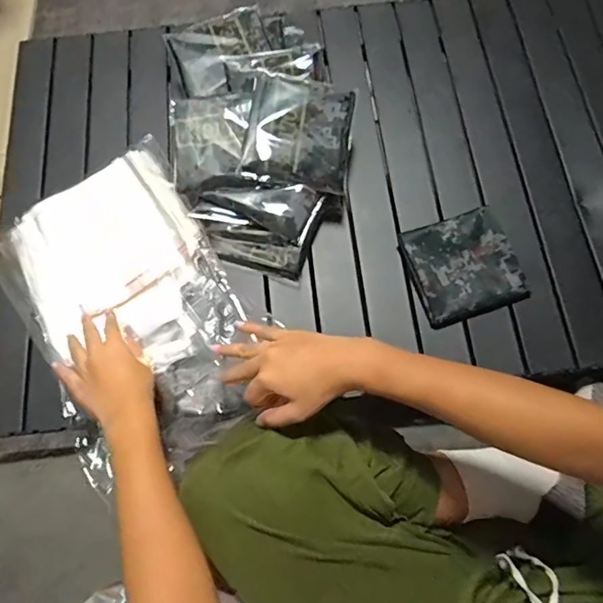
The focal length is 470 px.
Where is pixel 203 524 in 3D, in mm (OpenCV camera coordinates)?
(-87, 199, 423)

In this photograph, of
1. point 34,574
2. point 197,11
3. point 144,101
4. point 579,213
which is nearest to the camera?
point 34,574

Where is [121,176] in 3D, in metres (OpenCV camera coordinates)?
(-0.239, -0.166, 0.627)

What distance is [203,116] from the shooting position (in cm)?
59.2

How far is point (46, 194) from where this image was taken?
639mm

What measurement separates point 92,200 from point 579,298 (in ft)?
2.068

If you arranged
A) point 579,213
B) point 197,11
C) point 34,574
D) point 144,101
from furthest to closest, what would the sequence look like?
point 197,11 → point 144,101 → point 579,213 → point 34,574

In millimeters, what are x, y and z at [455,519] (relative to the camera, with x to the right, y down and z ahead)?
(169, 238, 518)

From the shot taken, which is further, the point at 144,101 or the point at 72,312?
the point at 144,101

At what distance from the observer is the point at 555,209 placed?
61.6cm

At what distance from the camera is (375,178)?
632 mm

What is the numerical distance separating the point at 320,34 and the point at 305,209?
324 millimetres

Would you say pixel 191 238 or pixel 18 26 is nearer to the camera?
pixel 191 238

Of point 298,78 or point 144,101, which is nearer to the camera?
point 298,78

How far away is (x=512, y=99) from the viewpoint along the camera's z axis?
67.2cm

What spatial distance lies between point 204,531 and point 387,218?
0.418m

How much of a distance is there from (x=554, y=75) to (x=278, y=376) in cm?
61.1

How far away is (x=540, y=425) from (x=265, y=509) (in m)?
0.243

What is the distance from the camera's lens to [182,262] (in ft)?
1.913

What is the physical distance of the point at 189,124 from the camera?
0.590 meters

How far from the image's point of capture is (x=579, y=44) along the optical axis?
2.295 ft

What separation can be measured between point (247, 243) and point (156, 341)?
0.163 meters

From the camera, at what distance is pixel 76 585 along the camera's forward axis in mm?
524
